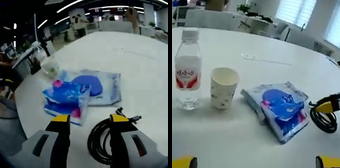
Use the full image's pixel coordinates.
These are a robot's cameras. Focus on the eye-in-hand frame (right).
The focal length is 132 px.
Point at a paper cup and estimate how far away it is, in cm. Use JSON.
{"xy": [224, 87], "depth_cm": 25.0}
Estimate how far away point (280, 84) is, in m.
0.449
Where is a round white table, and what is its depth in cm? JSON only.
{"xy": [240, 159], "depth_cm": 22.3}
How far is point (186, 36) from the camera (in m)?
0.176
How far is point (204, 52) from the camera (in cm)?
52.5
